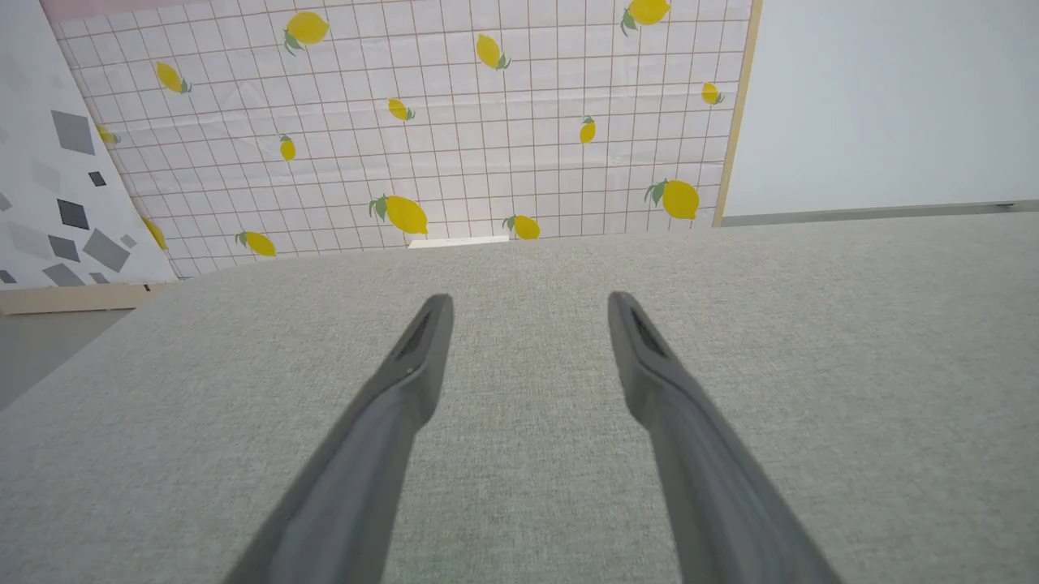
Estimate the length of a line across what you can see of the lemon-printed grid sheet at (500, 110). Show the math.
Physical size ~ 125.6 cm
Edges: (108, 147), (736, 88)
Apparent size = sqrt((736 - 108)**2 + (147 - 88)**2) = 631 px
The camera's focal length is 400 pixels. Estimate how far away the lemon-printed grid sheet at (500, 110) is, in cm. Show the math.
Depth = focal length * physical size / apparent size = 400 * 125.6 / 631 = 79.6 cm
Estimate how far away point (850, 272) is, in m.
0.265
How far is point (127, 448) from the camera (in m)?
0.188
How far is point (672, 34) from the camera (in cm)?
70.2
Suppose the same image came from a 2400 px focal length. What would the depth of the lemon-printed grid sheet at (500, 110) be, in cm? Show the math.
Depth = focal length * physical size / apparent size = 2400 * 125.6 / 631 = 477.7 cm
